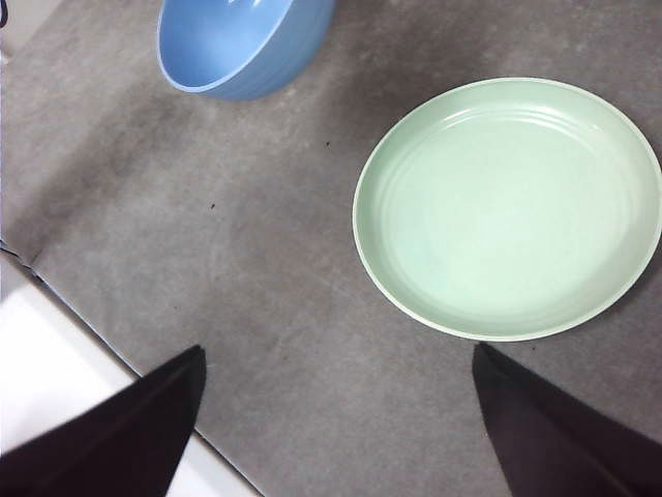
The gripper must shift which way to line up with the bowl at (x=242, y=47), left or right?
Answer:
left
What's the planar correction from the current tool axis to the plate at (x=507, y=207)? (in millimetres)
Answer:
right: 121 mm, down: 23 mm
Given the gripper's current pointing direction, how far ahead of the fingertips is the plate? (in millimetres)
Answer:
220 mm
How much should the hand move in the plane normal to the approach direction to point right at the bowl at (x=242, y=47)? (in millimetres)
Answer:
left: 87 mm, up: 87 mm
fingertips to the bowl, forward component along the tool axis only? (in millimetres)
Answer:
356 mm
